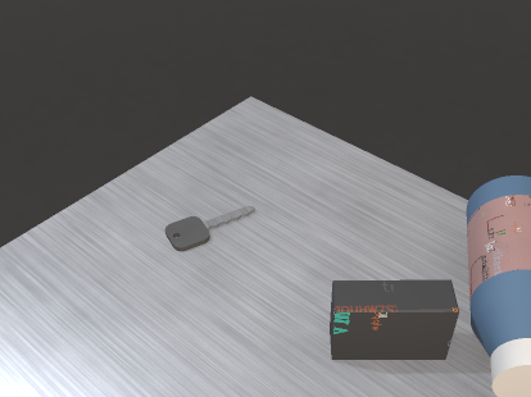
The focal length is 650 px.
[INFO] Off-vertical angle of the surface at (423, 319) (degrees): 0 degrees
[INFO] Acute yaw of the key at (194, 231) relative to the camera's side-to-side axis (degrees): 28 degrees
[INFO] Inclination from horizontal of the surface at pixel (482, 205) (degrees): 53 degrees
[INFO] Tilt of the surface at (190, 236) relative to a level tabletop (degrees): 1 degree
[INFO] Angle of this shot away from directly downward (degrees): 49 degrees
